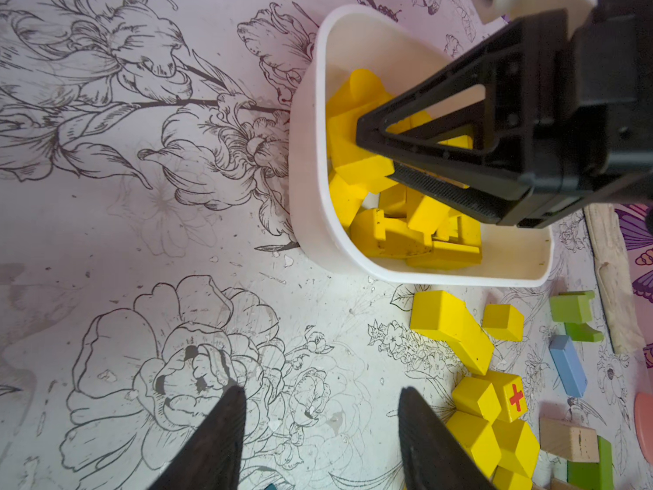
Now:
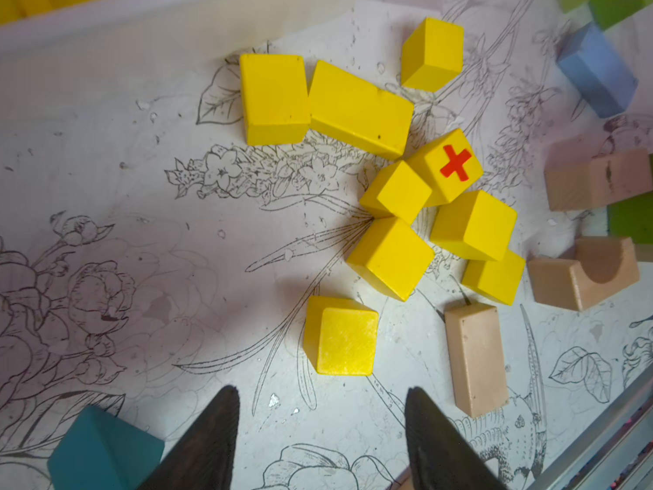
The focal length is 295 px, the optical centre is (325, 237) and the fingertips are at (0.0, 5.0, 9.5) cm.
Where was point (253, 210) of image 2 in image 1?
[400, 372]
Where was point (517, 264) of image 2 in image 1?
[529, 484]
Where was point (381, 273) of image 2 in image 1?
[477, 458]
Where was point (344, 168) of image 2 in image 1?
[448, 366]
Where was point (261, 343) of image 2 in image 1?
[380, 479]
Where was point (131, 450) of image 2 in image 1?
out of view
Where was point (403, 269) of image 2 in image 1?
[487, 461]
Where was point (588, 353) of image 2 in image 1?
out of view
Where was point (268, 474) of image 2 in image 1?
out of view
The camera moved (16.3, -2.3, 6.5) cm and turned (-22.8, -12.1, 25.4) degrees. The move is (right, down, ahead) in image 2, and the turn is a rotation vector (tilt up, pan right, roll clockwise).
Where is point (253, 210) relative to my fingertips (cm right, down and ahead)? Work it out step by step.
Same point in image 1: (400, 372)
Lens distortion: small
Without the rotation = (400, 372) rotated by (22.8, 12.1, -25.4) degrees = (489, 197)
Shift in x = 489 − 253 = 236 px
Pixels from centre = 489 − 325 = 164 px
Depth = (focal length × move right − pixels from centre × move ahead) / shift = (295 × 16.3 − 164 × 6.5) / 236 = (4808.5 − 1066) / 236 = 3742.5 / 236 = 15.9 cm
Right of the camera ≈ -3.8 cm
Down from the camera ≈ -1.3 cm
Offset = (right, down, depth) − fingertips = (-3.8, -1.3, 15.9) − (0.0, 5.0, 9.5) = (-3.8, -6.3, 6.4) cm
Between the fingers? no
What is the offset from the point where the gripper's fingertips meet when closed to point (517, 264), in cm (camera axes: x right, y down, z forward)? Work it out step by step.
Same point in image 1: (529, 484)
Lens distortion: small
Without the rotation = (529, 484) rotated by (22.8, 12.1, -25.4) degrees = (657, 242)
Shift in x = 657 − 517 = 140 px
Pixels from centre = 657 − 325 = 332 px
Depth = (focal length × move right − pixels from centre × move ahead) / shift = (295 × 16.3 − 332 × 6.5) / 140 = (4808.5 − 2158) / 140 = 2650.5 / 140 = 18.9 cm
Right of the camera ≈ 12.4 cm
Down from the camera ≈ 1.6 cm
Offset = (right, down, depth) − fingertips = (12.4, 1.6, 18.9) − (0.0, 5.0, 9.5) = (12.4, -3.4, 9.4) cm
Between the fingers? no
